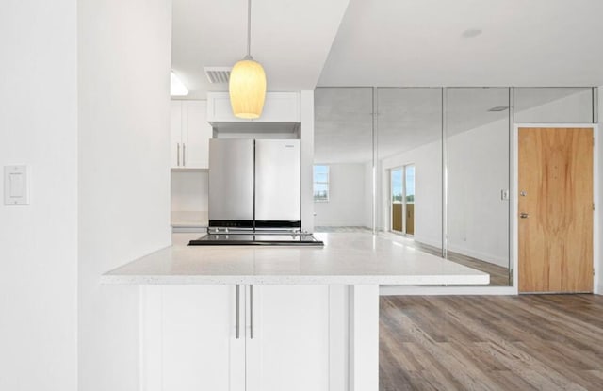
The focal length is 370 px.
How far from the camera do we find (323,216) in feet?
16.8

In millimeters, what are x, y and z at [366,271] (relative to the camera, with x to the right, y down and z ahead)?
(212, 250, 1196)

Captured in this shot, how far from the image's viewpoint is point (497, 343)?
9.29ft

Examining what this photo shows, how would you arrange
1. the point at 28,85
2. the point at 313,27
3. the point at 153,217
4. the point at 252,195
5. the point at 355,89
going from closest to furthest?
1. the point at 28,85
2. the point at 153,217
3. the point at 313,27
4. the point at 252,195
5. the point at 355,89

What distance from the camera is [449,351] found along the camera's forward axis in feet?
8.77

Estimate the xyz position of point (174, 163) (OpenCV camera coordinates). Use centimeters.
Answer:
(-132, -33, 379)

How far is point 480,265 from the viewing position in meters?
4.46

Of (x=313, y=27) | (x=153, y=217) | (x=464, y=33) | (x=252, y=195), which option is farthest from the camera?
(x=252, y=195)

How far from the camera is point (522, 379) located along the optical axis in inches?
89.5

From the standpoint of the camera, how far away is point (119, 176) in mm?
1294

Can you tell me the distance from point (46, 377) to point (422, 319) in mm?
3059

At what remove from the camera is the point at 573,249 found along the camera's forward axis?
437cm

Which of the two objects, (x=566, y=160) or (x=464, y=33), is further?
(x=566, y=160)

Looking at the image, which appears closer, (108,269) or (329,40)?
(108,269)

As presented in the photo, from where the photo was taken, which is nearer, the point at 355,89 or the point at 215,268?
the point at 215,268

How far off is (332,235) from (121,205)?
1.39m

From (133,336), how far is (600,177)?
520 cm

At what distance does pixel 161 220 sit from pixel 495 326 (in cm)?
299

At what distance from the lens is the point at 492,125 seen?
14.8 ft

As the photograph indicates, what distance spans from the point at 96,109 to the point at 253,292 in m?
0.90

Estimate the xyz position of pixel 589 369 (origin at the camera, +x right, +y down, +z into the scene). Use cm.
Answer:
(190, 115, 241)

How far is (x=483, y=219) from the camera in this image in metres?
4.46

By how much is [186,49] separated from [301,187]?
1610mm
